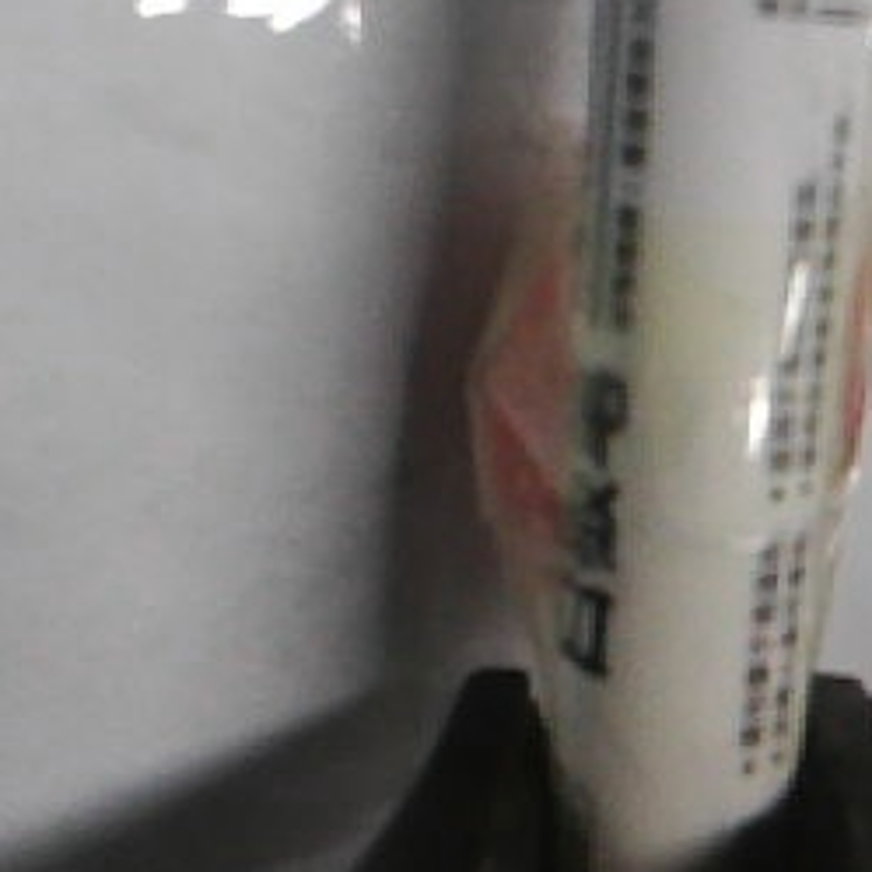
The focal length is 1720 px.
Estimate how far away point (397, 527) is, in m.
0.12
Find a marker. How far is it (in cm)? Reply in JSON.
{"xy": [723, 267], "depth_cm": 9.6}
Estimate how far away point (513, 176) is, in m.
0.12
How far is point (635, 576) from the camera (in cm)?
10.0
